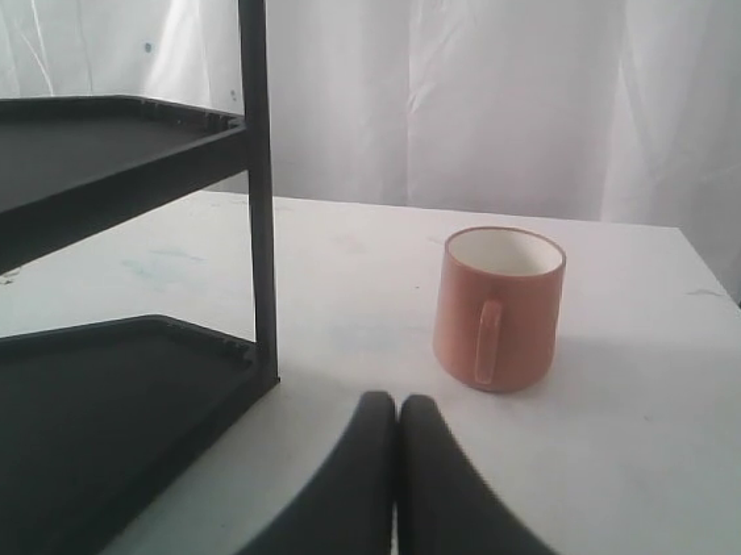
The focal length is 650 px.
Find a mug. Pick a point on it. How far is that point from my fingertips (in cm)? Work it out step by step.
Where the fingertips would meet: pixel (393, 442), depth ~ 12.0 cm
Mug: pixel (475, 350), depth ~ 42.4 cm
Ahead = object depth - fingertip depth = 42.4 - 12.0 = 30.4 cm
Right of the fingertips ~ 5.2 cm
Down from the fingertips ~ 2.1 cm
Distance = sqrt(ahead**2 + right**2 + down**2) = sqrt(30.4**2 + 5.2**2 + 2.1**2) = 30.9 cm
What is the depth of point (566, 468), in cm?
38.1
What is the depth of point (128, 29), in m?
0.797
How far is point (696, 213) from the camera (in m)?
0.806
